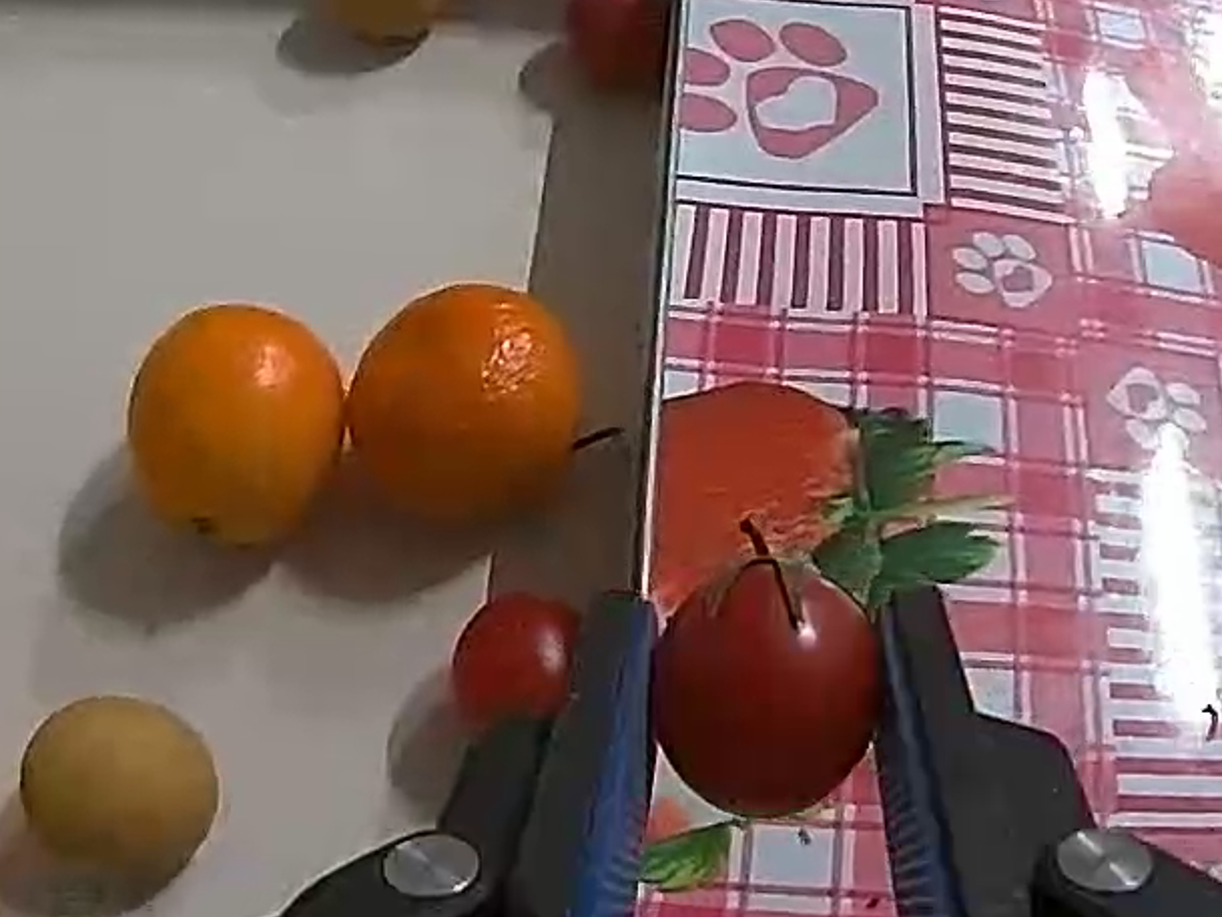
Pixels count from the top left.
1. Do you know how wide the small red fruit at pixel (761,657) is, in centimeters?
2
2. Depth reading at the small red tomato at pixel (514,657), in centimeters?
16
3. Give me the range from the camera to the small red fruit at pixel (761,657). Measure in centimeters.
11
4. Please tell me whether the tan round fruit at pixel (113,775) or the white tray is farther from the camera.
white tray
